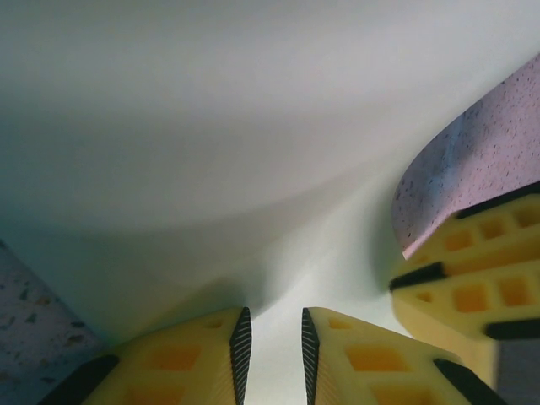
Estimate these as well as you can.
From the lens, the surface at column 289, row 239 is about 9.5cm away.
From the lens, the surface at column 476, row 302 is about 10.3cm away.
From the lens, the surface at column 260, row 19 is about 6.9cm away.
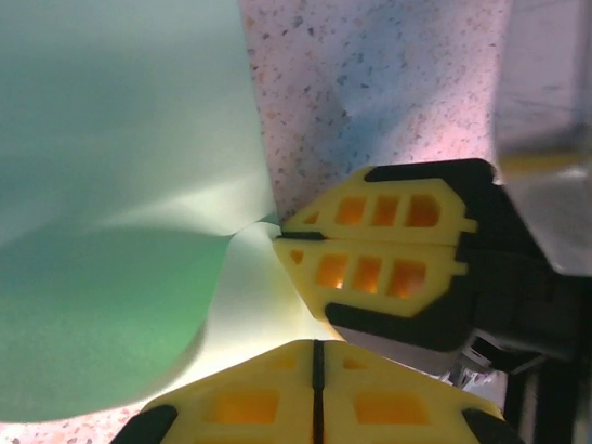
From the lens, the surface at column 419, row 56 is about 15.5cm away.
From the lens, the surface at column 278, row 184 is about 13.6cm away.
From the lens, the surface at column 34, row 394 is about 11.2cm away.
